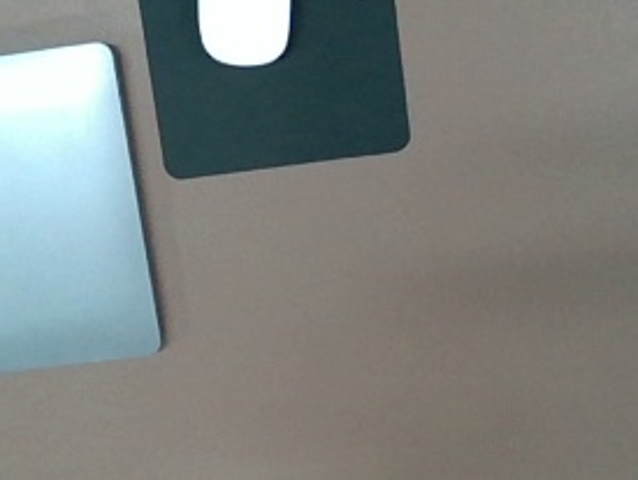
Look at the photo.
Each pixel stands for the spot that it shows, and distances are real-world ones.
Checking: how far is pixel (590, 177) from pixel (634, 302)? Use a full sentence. The segment joining pixel (590, 177) and pixel (634, 302) has a length of 9.3 cm.
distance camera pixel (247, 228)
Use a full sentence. Pixel (247, 228) lies at roughly 60.8 cm from the camera.
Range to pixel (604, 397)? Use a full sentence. From the lens, pixel (604, 397) is about 63.3 cm away.
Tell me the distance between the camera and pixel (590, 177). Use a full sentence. From the viewpoint of this photo, pixel (590, 177) is 60.1 cm away.
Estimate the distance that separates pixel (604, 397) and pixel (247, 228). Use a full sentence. distance from pixel (604, 397) to pixel (247, 228) is roughly 27.6 cm
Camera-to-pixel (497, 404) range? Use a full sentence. Measured from the camera, pixel (497, 404) is 63.4 cm away.
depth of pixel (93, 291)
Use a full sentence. Relative to the camera, pixel (93, 291) sits at a depth of 61.0 cm.
